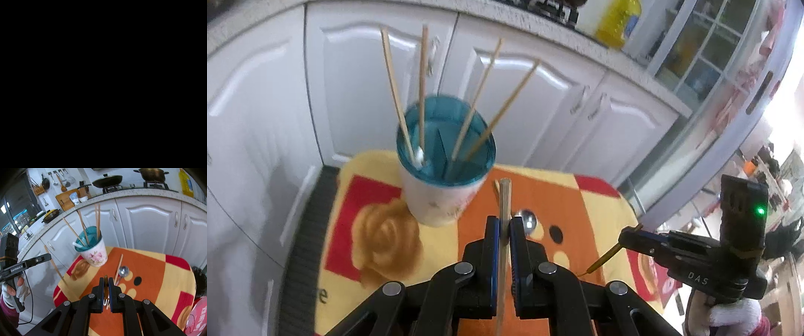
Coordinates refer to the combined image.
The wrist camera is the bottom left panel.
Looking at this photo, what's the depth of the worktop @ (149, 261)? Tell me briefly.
28.4 cm.
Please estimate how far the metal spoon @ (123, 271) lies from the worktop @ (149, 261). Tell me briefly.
Just about 11.5 cm.
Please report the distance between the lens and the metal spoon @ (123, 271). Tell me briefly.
The metal spoon @ (123, 271) sits about 27.8 cm away.
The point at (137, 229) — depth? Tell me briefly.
Approximately 54.4 cm.
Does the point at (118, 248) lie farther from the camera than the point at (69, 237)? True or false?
False.
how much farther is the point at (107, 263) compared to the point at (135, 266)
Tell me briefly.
It's 5.7 cm deeper.
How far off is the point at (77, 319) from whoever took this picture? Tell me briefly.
It's roughly 4.7 cm from the lens.
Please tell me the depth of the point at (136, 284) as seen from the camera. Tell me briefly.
The camera is 24.6 cm from the point at (136, 284).
